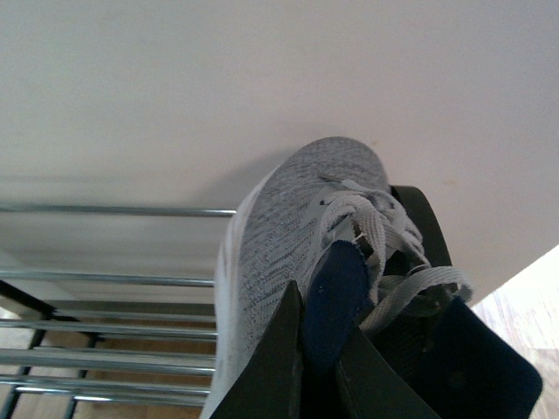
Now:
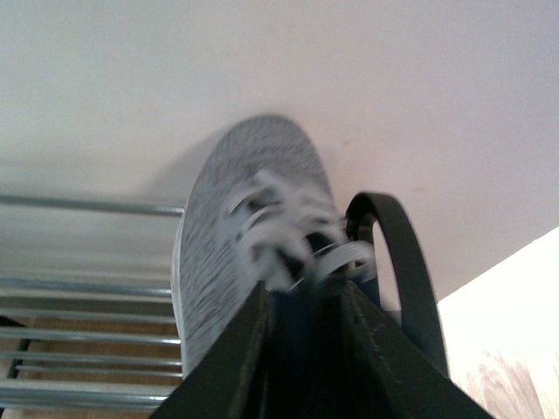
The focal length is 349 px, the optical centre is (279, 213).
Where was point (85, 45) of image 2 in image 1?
[150, 77]
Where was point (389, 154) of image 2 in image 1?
[415, 149]
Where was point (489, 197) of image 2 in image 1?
[520, 186]
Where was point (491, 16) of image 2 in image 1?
[497, 18]
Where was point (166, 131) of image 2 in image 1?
[215, 142]
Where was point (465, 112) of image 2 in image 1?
[484, 106]
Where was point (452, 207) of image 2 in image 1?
[484, 197]
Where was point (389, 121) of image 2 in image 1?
[411, 120]
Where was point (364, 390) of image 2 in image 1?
on the gripper
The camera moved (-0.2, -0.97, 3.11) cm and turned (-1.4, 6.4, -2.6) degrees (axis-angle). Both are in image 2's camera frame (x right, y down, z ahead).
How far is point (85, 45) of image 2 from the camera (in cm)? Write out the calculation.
In image 1: (150, 77)
Lens distortion: small
Corrected for the turn = (150, 77) rotated by (1.4, -6.4, 2.6) degrees = (109, 53)
Disparity in x = 109 − 85 = 24 px
Pixels from centre = 109 − 279 = -170 px
Depth = (focal length × move right − pixels from centre × move ahead) ÷ disparity = (349 × (-0.2) − (-170) × 3.11) ÷ 24 = (-69.8 − (-528.7)) ÷ 24 = 458.9 ÷ 24 = 19.1 cm
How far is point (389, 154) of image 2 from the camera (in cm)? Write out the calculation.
In image 1: (415, 149)
Lens distortion: small
Corrected for the turn = (415, 149) rotated by (1.4, -6.4, 2.6) degrees = (375, 148)
Disparity in x = 375 − 389 = -14 px
Pixels from centre = 375 − 279 = 96 px
Depth = (focal length × move right − pixels from centre × move ahead) ÷ disparity = (349 × (-0.2) − 96 × 3.11) ÷ (-14) = (-69.8 − 298.56) ÷ (-14) = -368.36 ÷ (-14) = 26.3 cm
